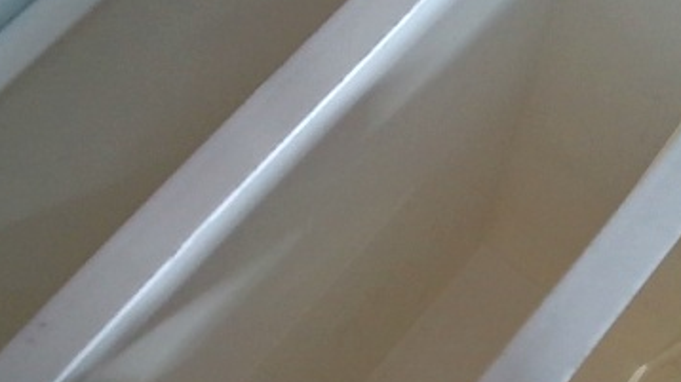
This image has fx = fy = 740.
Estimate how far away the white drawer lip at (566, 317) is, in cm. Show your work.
True span ≈ 1.2 cm
Opposite edges: (544, 300), (598, 342)
Span in the image = √((598 - 544)² + (342 - 300)²) = 68 px
Distance from the camera = focal length × true span / span in the image = 740 × 1.2 / 68 = 13.1 cm
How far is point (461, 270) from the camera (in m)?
0.457
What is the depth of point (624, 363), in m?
0.465
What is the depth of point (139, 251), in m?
0.131
